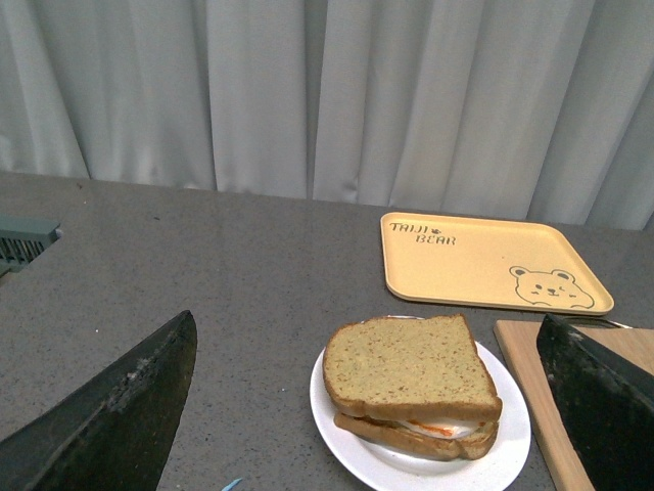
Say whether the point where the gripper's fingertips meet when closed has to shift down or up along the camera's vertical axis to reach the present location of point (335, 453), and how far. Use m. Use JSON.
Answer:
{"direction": "down", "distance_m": 0.139}

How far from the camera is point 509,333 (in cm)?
47.8

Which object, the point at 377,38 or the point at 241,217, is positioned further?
the point at 241,217

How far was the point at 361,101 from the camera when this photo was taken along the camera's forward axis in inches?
25.91

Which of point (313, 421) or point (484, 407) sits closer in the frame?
point (484, 407)

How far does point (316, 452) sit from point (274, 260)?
0.301 m

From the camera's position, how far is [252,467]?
1.114ft

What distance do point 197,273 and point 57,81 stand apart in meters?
0.455

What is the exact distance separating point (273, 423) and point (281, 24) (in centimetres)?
55.1

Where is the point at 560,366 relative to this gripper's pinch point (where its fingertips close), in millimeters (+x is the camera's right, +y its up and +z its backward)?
(43, -4, 12)

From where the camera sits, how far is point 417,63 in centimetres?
62.2

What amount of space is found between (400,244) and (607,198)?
411mm

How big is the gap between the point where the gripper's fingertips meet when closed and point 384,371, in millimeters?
265

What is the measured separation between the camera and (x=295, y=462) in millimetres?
346

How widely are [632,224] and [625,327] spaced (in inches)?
13.73

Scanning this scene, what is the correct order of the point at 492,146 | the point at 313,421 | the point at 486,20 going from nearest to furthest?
the point at 313,421 → the point at 486,20 → the point at 492,146

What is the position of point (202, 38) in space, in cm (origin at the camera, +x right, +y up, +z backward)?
(-19.7, 33.9, -64.4)

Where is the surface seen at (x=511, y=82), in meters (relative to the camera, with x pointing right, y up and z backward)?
(0.284, 0.259, -0.621)

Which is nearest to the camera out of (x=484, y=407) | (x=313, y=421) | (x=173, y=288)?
(x=484, y=407)

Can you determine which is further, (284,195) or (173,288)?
(284,195)

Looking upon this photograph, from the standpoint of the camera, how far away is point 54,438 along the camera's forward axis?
0.061 meters

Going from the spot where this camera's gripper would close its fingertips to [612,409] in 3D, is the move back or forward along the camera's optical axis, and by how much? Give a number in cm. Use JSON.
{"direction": "back", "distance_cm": 2.6}

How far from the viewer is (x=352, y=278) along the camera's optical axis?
1.881ft

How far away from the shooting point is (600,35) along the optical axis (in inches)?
23.59

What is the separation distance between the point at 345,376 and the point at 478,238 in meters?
0.430

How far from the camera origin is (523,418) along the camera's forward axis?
36.3 cm

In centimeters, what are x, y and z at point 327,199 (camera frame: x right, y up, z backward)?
(0.2, 9.7, -76.8)
